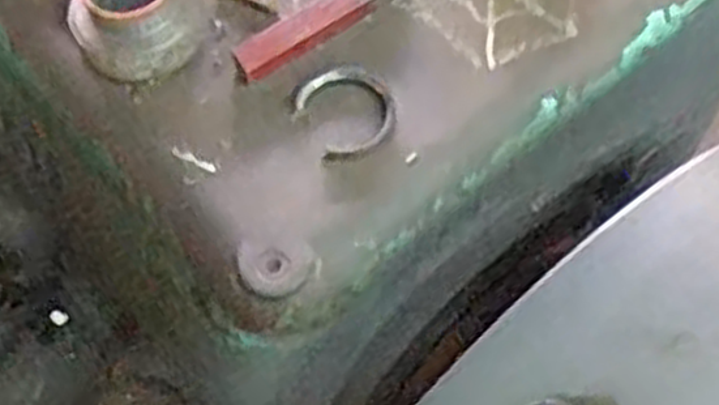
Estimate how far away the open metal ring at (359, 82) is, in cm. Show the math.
Edge pixels: (321, 73), (372, 151)
Actual span ≈ 3.9 cm
Span in pixels = √((372 - 321)² + (151 - 73)²) = 93 px
Focal length ≈ 1040 px
Distance from the camera = focal length · actual span / span in pixels = 1040 · 3.9 / 93 = 43.6 cm
